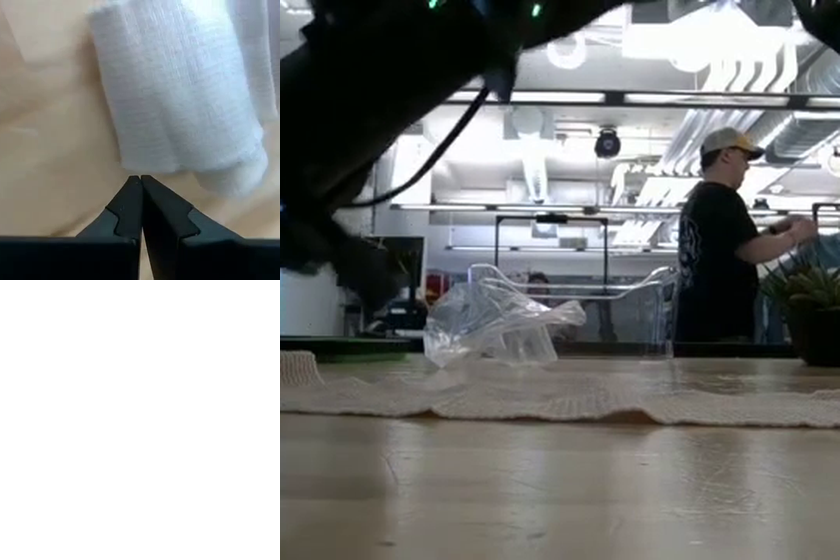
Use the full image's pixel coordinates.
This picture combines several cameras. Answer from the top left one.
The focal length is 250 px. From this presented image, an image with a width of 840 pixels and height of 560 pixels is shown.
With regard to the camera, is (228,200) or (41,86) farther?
(228,200)

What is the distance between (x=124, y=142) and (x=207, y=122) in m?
0.04

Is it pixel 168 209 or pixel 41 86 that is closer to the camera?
pixel 168 209

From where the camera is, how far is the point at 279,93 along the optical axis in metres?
0.18

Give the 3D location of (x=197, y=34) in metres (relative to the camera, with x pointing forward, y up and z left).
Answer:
(0.094, 0.038, -0.021)

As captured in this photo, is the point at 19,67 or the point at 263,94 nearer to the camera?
the point at 19,67

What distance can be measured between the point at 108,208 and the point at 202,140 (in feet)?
0.18

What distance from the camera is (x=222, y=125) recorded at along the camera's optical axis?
108 millimetres

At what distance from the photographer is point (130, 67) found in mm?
96

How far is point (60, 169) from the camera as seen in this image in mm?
117

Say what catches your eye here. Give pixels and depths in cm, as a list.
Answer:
- short roll (183, 102): 10.3 cm

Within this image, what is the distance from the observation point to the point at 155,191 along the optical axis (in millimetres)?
87

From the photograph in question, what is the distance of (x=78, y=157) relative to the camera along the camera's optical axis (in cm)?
12.0

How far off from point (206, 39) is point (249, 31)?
73 millimetres

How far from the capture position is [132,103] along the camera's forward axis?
104 mm

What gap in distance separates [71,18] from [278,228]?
22.1 centimetres

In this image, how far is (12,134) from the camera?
10.4cm

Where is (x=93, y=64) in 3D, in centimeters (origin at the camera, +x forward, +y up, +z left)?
(11.5, 3.5, 2.2)
